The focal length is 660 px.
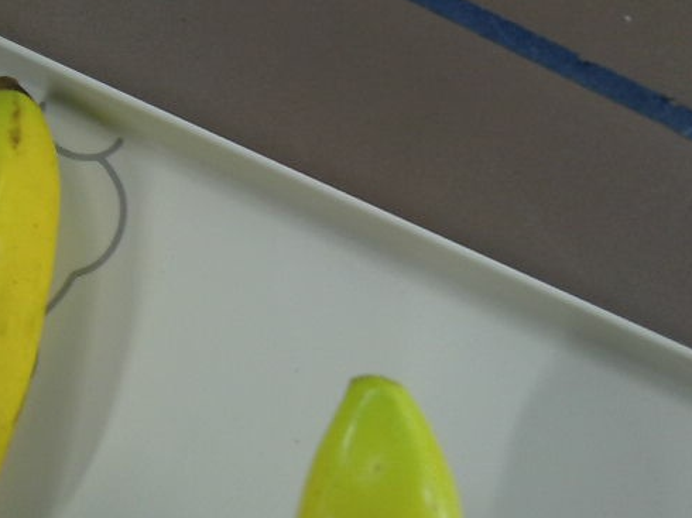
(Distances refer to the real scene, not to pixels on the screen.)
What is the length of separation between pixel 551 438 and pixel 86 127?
17.9cm

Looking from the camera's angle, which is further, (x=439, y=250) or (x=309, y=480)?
(x=439, y=250)

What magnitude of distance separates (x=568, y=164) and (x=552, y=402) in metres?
0.078

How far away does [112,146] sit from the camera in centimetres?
21.4

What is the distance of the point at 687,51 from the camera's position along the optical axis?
0.751 feet

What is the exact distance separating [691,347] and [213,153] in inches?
6.43

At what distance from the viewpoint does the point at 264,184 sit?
0.212 m

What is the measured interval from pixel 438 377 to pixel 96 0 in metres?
0.172

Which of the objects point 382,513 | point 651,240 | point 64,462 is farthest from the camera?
point 651,240

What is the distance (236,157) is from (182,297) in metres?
0.048

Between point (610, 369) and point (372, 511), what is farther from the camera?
point (610, 369)

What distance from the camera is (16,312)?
0.178 meters

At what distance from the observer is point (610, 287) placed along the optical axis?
21.4cm

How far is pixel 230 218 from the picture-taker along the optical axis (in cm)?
21.1

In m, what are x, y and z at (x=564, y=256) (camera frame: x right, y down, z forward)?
(0.070, -0.001, 0.215)

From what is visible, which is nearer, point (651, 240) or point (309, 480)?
point (309, 480)

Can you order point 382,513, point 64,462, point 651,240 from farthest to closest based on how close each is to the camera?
point 651,240
point 64,462
point 382,513

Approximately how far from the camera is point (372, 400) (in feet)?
0.465

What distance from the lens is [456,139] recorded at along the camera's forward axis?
0.221m

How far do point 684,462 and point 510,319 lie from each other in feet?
0.220

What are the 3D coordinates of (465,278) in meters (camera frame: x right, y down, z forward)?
(0.037, 0.006, 0.209)

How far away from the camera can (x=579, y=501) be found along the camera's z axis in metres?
0.200

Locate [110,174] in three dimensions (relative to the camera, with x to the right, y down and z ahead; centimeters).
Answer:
(-7.7, -2.8, 21.2)
